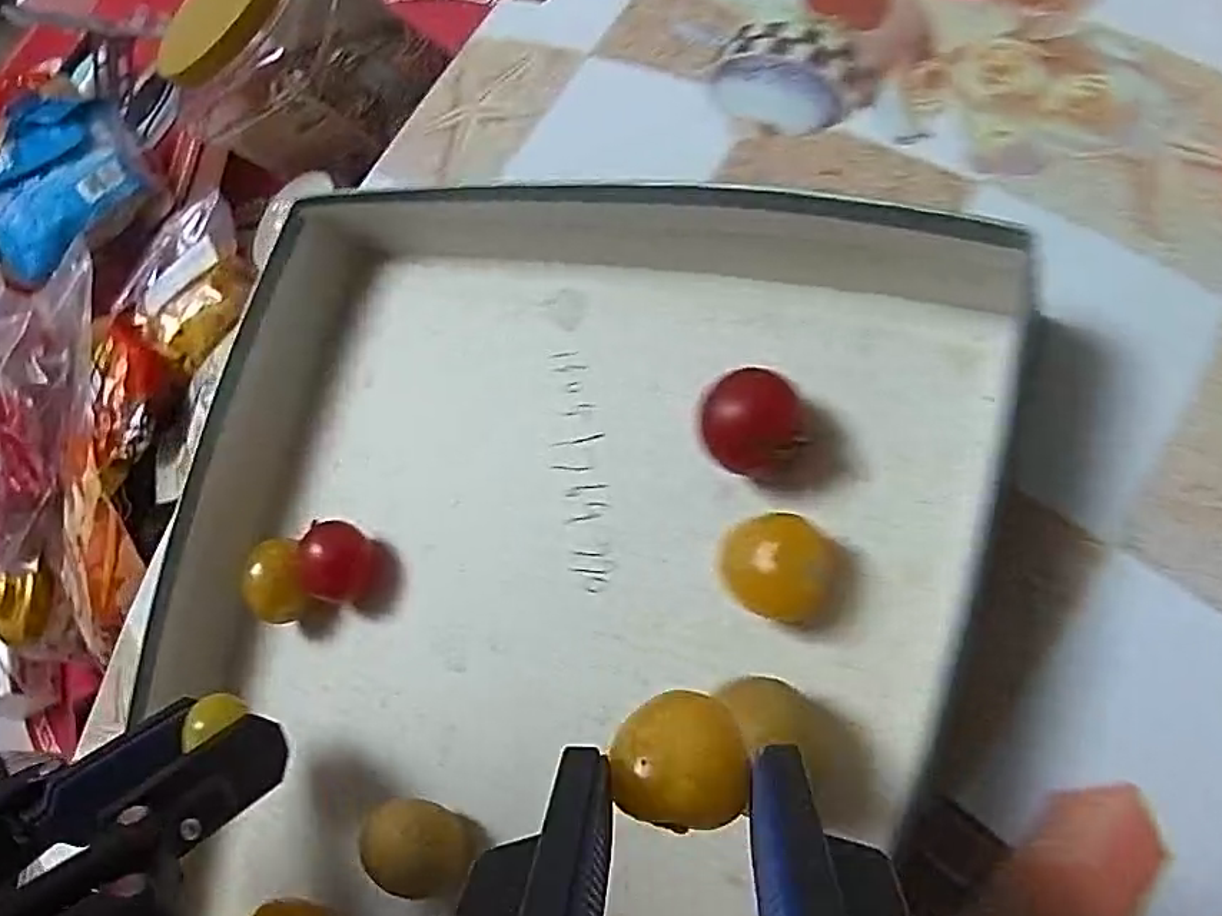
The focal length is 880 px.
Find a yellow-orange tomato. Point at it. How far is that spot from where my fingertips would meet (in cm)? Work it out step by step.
Where the fingertips would meet: at (683, 797), depth ≈ 12.9 cm
Yellow-orange tomato: at (780, 568), depth ≈ 17.2 cm
Forward = object depth − fingertip depth = 17.2 − 12.9 = 4.3 cm
Right of the fingertips ≈ 1.9 cm
Down from the fingertips ≈ -3.4 cm
Straight-line distance = √(forward² + right² + down²) = √(4.3² + 1.9² + (-3.4)²) = 5.8 cm
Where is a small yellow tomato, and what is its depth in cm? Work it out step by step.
Location: (677, 756)
Edges: (674, 690), (682, 829)
Span in pixels = √((682 − 674)² + (829 − 690)²) = 139 px
Physical span ≈ 2.0 cm
Depth = focal length × physical span / span in pixels = 880 × 2.0 / 139 = 12.7 cm
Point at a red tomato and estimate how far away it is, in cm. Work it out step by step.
Location: (749, 421)
Edges: (750, 368), (750, 474)
Span in pixels = 474 − 368 = 106 px
Physical span ≈ 2.2 cm
Depth = focal length × physical span / span in pixels = 880 × 2.2 / 106 = 18.3 cm
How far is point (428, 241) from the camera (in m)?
0.239
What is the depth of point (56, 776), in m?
0.170
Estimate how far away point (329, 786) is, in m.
0.226
